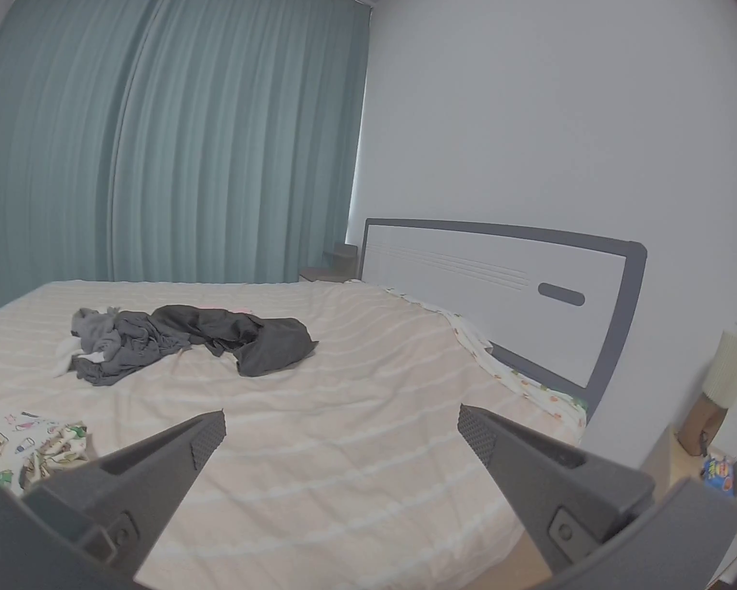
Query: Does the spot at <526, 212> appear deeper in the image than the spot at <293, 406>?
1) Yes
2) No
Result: 1)
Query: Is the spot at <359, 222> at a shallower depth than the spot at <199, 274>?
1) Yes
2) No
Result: 2)
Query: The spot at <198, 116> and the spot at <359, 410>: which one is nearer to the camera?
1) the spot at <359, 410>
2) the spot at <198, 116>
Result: 1)
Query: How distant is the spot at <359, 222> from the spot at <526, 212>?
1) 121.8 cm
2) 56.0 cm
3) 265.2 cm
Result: 1)
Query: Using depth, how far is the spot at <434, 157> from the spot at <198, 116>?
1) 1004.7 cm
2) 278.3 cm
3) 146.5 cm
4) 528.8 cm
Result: 3)
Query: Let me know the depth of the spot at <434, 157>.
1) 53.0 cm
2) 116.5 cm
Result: 2)
